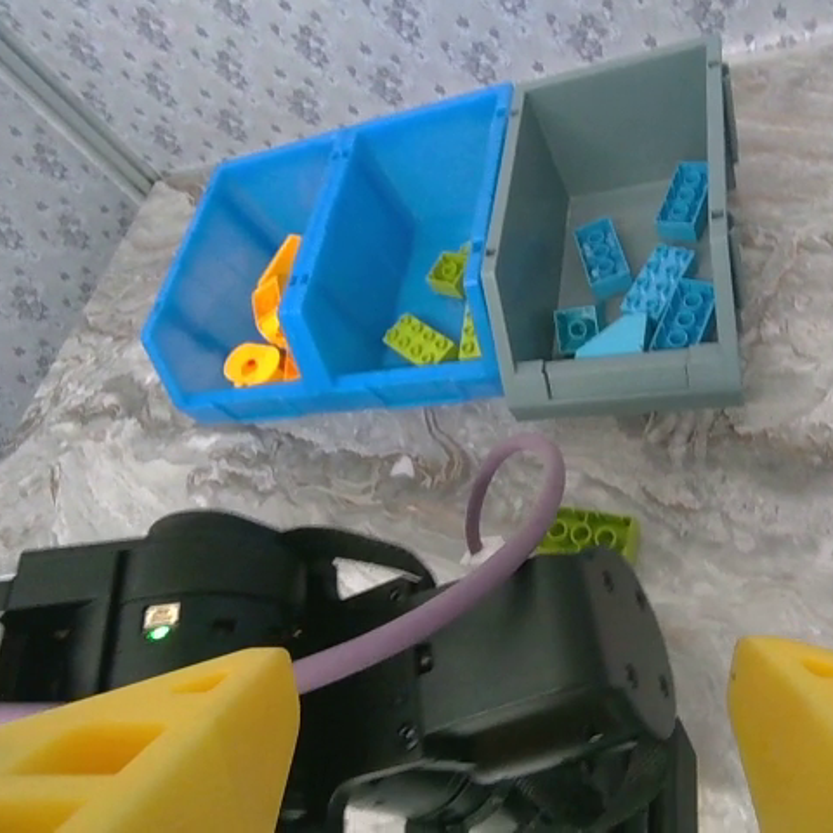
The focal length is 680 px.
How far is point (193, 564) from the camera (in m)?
0.168
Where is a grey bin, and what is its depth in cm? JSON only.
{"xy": [599, 137], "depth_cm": 53.9}
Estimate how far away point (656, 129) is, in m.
0.523
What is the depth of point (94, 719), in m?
0.071
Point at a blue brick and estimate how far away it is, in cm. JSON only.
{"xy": [681, 221], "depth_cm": 51.3}
